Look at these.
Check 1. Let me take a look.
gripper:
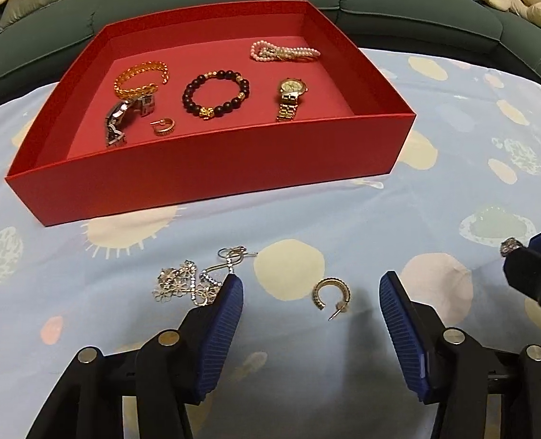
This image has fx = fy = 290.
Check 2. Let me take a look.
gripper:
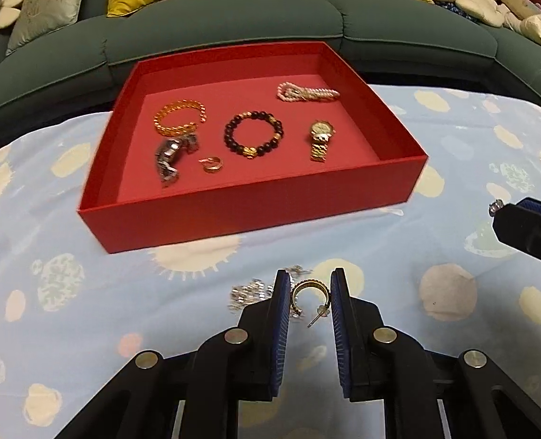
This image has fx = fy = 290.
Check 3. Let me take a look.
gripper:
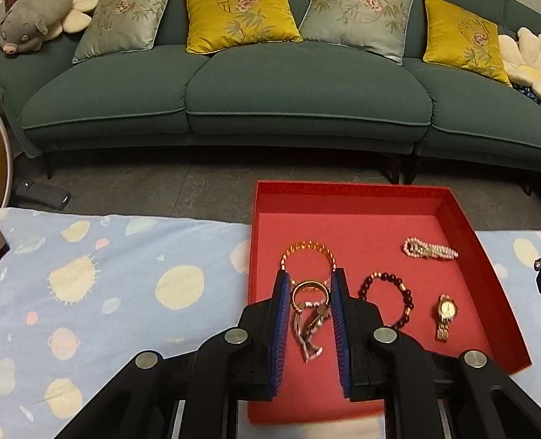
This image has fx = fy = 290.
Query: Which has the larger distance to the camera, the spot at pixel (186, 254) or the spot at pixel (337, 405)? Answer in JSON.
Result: {"result": "spot at pixel (186, 254)"}
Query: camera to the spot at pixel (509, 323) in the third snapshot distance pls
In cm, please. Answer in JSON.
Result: {"result_cm": 20}
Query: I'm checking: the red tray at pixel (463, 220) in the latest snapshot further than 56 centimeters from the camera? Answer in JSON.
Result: {"result": false}
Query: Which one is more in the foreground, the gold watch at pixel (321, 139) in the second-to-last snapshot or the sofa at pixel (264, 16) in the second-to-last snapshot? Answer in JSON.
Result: {"result": "gold watch"}
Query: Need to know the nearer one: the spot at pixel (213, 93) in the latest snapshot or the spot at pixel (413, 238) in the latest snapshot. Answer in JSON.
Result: {"result": "spot at pixel (413, 238) in the latest snapshot"}
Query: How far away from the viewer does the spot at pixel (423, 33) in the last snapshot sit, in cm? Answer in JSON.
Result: {"result_cm": 95}
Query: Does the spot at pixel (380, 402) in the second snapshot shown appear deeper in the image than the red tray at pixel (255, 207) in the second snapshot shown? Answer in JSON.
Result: {"result": false}
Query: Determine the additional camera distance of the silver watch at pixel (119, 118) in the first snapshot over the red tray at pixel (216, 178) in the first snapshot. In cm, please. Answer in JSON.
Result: {"result_cm": 4}
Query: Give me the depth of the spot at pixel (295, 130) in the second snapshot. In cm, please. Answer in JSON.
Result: {"result_cm": 28}
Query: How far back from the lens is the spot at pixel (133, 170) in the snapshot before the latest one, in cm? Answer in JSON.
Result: {"result_cm": 25}
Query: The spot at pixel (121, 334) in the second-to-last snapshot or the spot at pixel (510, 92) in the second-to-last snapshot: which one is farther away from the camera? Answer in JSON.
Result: {"result": "spot at pixel (510, 92) in the second-to-last snapshot"}
